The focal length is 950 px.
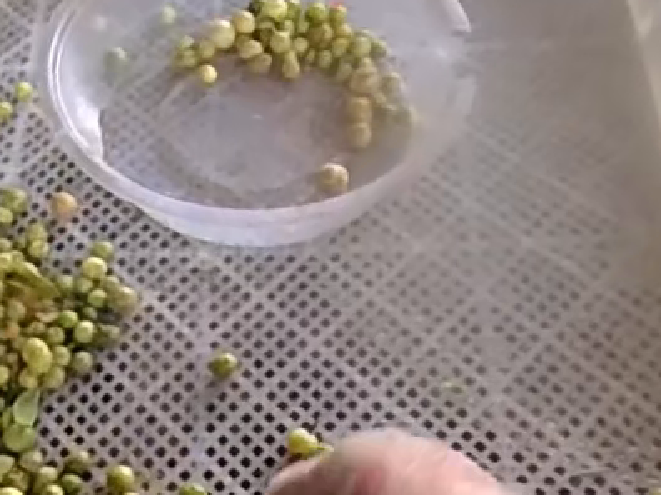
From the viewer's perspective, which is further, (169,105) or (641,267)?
(169,105)

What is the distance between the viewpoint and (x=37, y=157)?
58.0 cm

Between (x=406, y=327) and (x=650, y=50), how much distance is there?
238 mm

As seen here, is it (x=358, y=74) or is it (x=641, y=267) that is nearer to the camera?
(x=641, y=267)

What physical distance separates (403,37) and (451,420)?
10.18 inches

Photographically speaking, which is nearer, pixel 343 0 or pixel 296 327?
pixel 296 327

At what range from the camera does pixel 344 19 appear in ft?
2.02

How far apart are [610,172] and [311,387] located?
222 mm

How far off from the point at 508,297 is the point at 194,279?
0.567 feet

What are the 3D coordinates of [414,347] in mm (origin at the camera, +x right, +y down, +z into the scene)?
(44, 54, 509)

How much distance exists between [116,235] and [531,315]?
238mm

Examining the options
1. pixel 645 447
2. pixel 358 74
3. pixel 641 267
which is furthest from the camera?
pixel 358 74

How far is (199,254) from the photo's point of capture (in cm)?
53.8

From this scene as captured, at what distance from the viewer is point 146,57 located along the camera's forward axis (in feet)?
2.02

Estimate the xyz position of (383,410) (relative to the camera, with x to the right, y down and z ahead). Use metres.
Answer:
(0.026, 0.084, 0.485)

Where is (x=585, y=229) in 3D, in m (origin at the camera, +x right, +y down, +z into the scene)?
(0.142, -0.010, 0.550)

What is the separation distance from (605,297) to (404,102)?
165 millimetres

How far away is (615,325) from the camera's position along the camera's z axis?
1.689 ft

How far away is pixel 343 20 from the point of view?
613 millimetres

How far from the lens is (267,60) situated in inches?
23.57

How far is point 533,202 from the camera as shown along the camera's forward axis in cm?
56.1

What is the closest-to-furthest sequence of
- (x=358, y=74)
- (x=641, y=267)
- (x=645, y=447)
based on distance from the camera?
(x=645, y=447)
(x=641, y=267)
(x=358, y=74)

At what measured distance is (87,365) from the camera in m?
0.49
